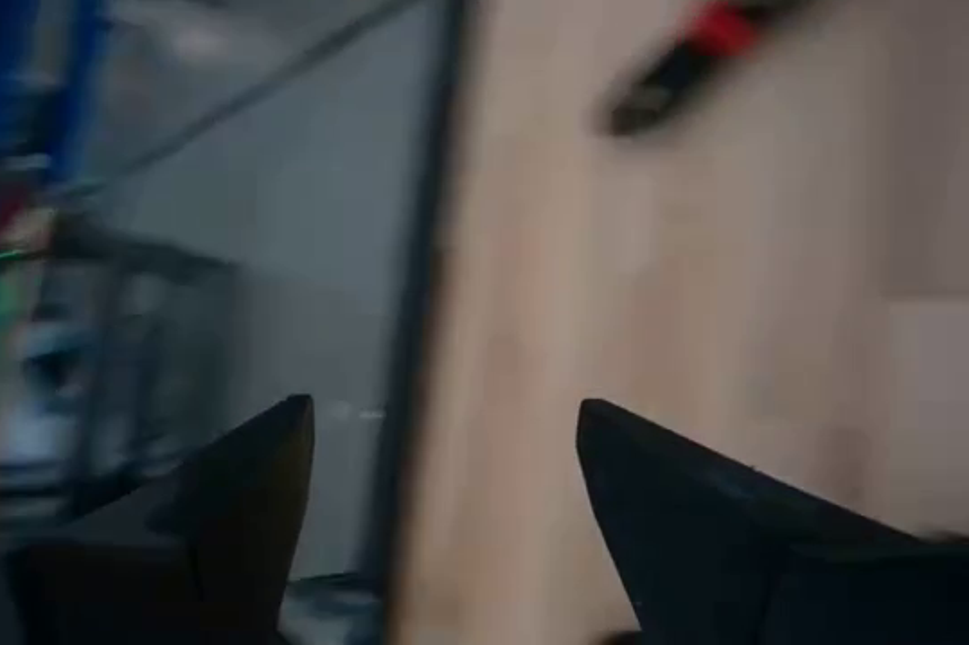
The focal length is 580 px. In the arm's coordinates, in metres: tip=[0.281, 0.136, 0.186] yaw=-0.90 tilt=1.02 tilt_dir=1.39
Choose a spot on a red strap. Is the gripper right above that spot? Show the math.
Red strap: pixel (721, 33)
Going straight down, the gripper lands at: (785, 483)
Error right in the picture ≈ 0.021 m, ignoring height (the point only appears left of the landing spot because of the viewpoint)
Error up in the picture ≈ 0.203 m
Picture right, in the arm's axes = (cos(yaw), sin(yaw)) = (cos(-0.90), sin(-0.90)) = (0.622, -0.783)
Picture up, in the arm's axes = (-sin(yaw), cos(yaw)) = (0.783, 0.622)
Move = error right × picture right + error up × picture up = 0.021 × (0.622, -0.783) + 0.203 × (0.783, 0.622) = (0.172, 0.110) m
Target = tip + move = (0.281, 0.136) + (0.172, 0.110) = (0.453, 0.246) m
Length of the move = √(0.172² + 0.110²) = 0.204 m
Lined up (within 0.02 m)? 0.204 ≥ 0.02, so no
